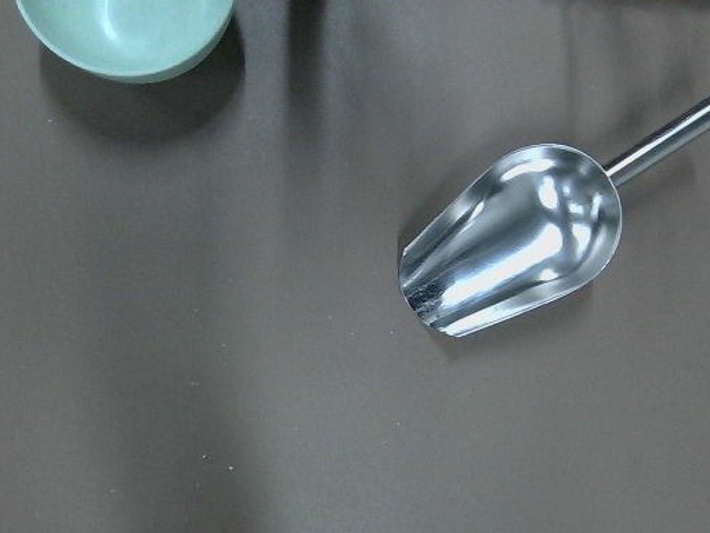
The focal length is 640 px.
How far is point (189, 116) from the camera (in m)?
0.43
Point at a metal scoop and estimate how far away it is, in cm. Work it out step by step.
Position in the image: (511, 242)
Edges: (543, 144), (604, 268)
Size in pixels = sqrt((604 - 543)^2 + (268 - 144)^2) = 138 px
True size ≈ 8.9 cm
Depth = focal length * true size / size in pixels = 640 * 8.9 / 138 = 41.3 cm
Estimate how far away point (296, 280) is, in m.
0.44
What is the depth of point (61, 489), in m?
0.42
